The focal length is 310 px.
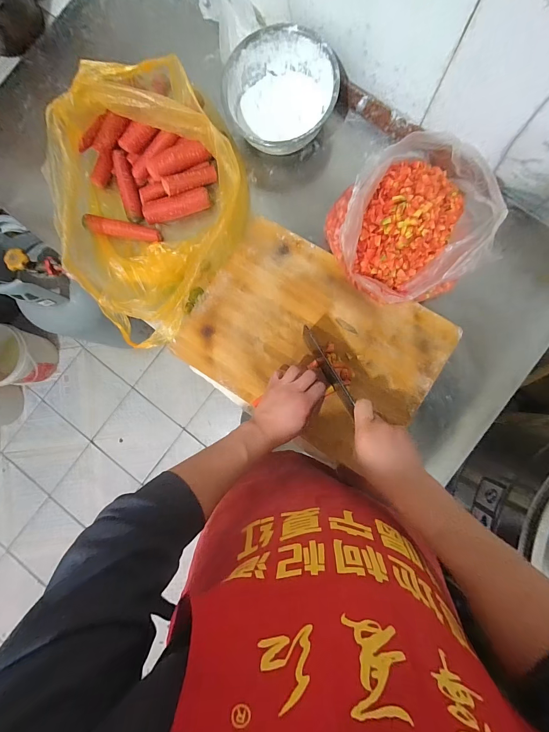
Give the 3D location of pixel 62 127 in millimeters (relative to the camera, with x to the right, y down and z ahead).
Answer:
(-341, -385, 506)

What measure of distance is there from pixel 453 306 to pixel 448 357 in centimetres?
11.1

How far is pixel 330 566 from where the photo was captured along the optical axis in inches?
11.57

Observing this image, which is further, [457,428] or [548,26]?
[457,428]

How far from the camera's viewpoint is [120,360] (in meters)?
1.42

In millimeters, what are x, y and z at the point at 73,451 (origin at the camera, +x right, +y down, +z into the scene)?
(-913, 388, 1428)

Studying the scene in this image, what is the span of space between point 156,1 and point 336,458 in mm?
988

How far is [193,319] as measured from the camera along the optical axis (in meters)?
0.58

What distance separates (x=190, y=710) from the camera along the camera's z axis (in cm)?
18.1

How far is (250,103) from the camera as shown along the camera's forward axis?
24.26 inches

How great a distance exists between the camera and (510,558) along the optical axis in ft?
1.02

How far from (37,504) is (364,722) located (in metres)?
1.72

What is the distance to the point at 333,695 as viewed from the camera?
0.19m

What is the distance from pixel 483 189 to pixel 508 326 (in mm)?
257

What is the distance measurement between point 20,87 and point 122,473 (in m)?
1.29

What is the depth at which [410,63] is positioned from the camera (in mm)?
495

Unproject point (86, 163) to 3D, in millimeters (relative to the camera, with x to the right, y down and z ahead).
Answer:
(-368, -396, 613)

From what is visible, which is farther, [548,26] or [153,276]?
[153,276]

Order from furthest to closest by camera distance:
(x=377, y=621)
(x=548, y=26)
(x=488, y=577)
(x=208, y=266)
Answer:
1. (x=208, y=266)
2. (x=548, y=26)
3. (x=488, y=577)
4. (x=377, y=621)

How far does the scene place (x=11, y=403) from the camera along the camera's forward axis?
138.8 cm

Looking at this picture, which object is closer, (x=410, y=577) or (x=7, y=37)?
(x=410, y=577)

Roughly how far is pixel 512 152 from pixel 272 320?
0.47 metres

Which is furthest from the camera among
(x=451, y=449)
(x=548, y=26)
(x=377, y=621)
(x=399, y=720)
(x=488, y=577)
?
(x=451, y=449)
